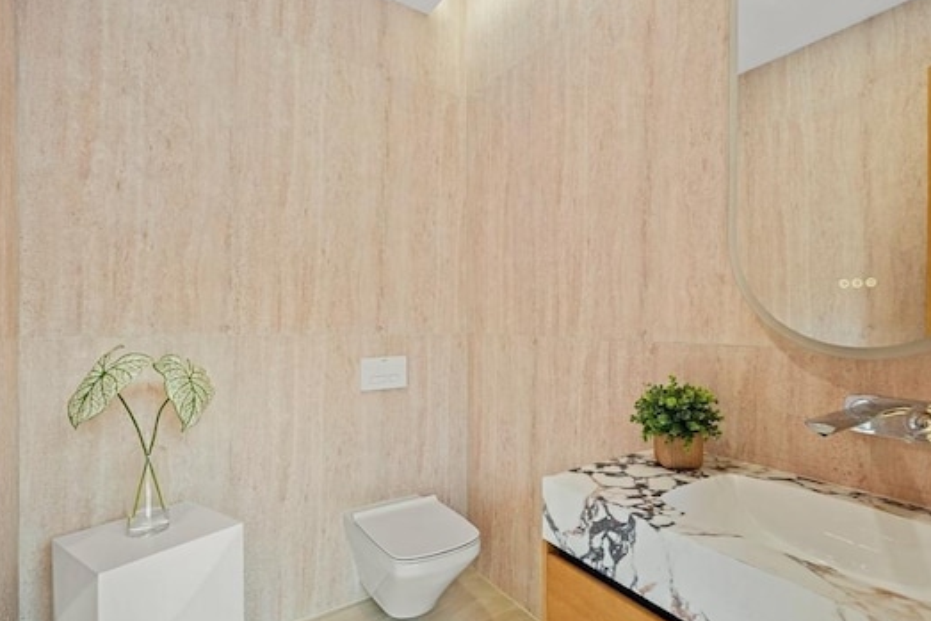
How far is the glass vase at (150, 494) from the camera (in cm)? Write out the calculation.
Opposite edges: (144, 463), (166, 529)
Physical span ≈ 21.1 cm
Span in pixels = sqrt((166 - 144)^2 + (529 - 463)^2) = 70 px
Focal length ≈ 500 px
Distance = focal length * physical span / span in pixels = 500 * 21.1 / 70 = 150.7 cm
